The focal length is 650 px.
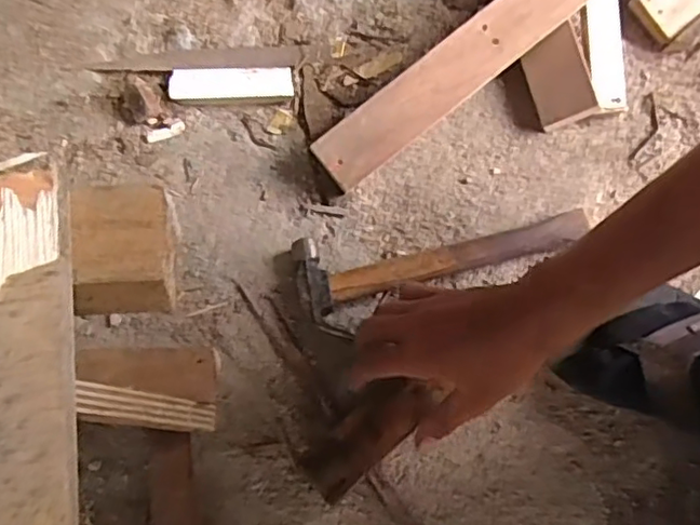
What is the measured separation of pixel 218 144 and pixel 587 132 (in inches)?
13.23

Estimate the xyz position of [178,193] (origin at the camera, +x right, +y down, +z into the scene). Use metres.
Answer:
(-0.154, -0.062, 0.584)

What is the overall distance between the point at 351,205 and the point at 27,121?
0.31m

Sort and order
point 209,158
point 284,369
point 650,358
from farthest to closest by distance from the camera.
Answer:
point 209,158, point 284,369, point 650,358

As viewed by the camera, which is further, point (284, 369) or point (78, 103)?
point (78, 103)

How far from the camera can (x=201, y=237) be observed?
568 mm

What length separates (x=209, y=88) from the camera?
599 millimetres

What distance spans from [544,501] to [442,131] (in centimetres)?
32.5

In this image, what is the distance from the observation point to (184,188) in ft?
1.92

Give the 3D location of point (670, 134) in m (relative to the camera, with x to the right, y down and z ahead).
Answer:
(0.290, -0.116, 0.588)

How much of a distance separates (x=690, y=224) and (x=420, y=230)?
0.23m

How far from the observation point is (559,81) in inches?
22.72

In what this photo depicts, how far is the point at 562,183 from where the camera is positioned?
0.58 meters

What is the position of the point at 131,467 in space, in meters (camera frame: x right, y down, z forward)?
(-0.174, 0.163, 0.518)

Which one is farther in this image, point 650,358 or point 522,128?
point 522,128

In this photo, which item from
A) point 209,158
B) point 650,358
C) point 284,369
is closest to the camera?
point 650,358

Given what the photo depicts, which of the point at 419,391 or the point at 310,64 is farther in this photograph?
the point at 310,64

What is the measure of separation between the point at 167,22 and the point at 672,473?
0.57 m

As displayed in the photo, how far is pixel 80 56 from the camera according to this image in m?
0.59

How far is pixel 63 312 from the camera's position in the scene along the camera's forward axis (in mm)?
221

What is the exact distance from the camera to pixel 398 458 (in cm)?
51.4

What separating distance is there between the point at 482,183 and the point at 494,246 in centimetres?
7.0

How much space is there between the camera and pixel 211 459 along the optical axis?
511 mm
